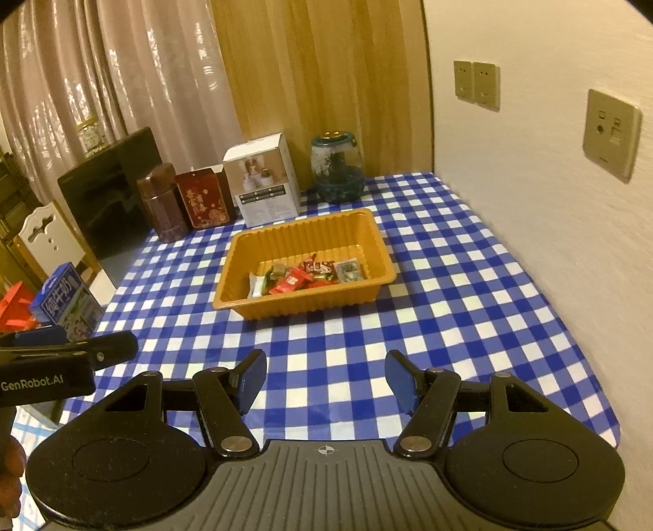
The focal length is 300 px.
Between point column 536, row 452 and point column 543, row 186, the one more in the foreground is point column 536, row 452.
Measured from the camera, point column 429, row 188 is 735 mm away.
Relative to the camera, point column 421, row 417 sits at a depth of 66 mm.
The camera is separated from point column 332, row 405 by 353 mm.
